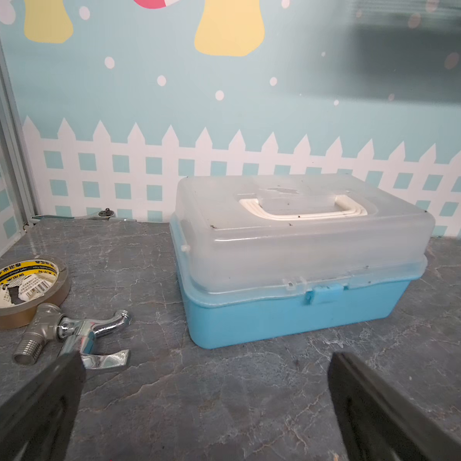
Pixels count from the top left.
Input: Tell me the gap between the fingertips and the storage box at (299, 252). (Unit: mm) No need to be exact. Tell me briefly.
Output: About 162mm.
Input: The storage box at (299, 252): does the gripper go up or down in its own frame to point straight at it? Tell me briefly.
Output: It's down.
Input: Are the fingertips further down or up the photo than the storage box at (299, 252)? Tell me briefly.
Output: The fingertips are further down in the photo.
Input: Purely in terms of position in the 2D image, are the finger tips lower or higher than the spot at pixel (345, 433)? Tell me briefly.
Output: In the 2D image, the finger tips appear higher than the spot at pixel (345, 433).
